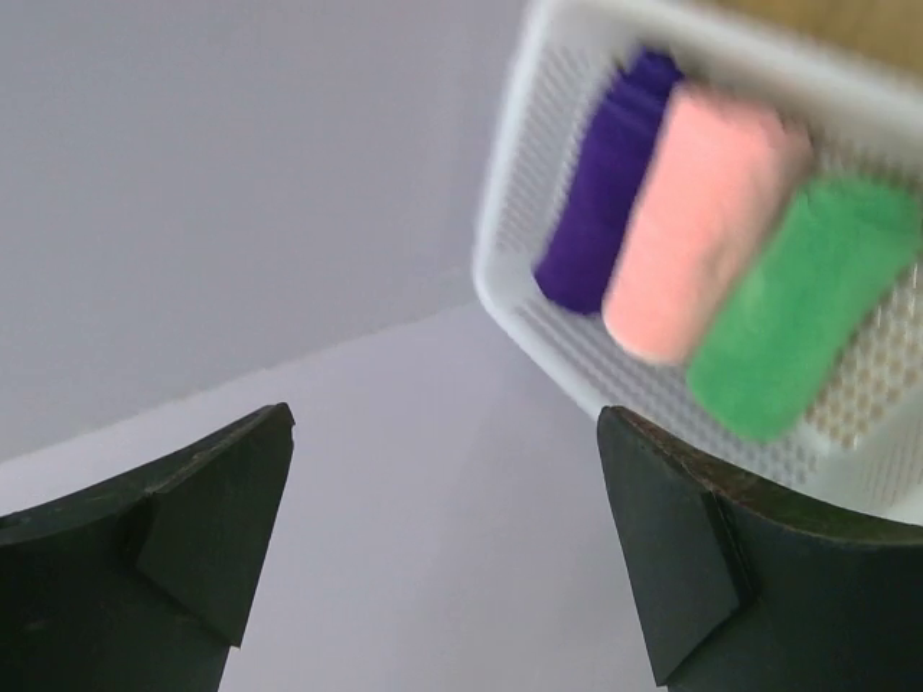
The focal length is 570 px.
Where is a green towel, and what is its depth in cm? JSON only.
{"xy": [847, 237], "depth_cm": 28.9}
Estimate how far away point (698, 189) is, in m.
0.32
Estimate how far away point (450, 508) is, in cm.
37.8
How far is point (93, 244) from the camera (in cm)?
30.5
